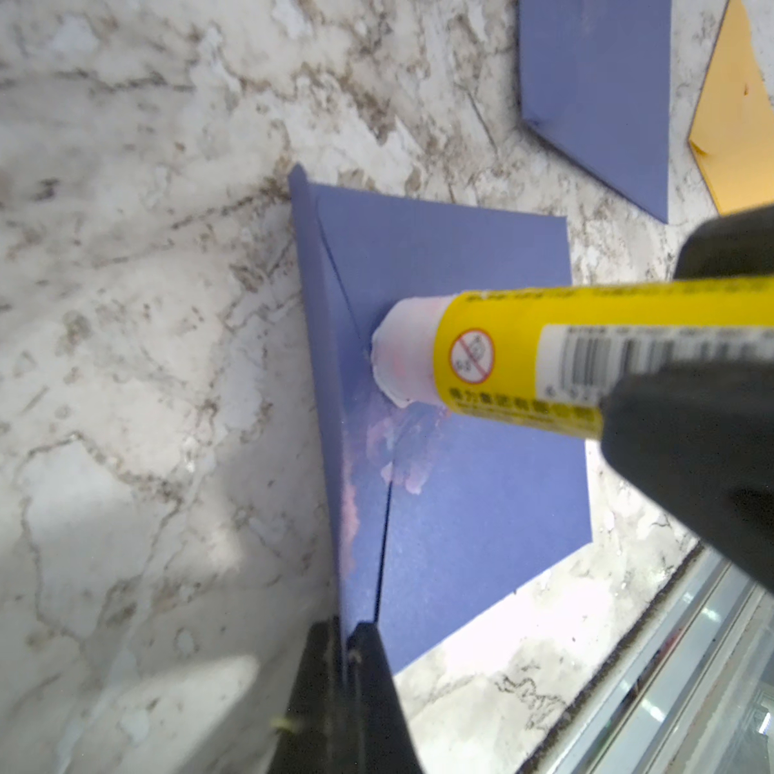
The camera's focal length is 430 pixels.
the blue envelope at <480, 469> relative to gripper (centimetres):
right by 4.1, then up by 1.6, then forward by 3.7
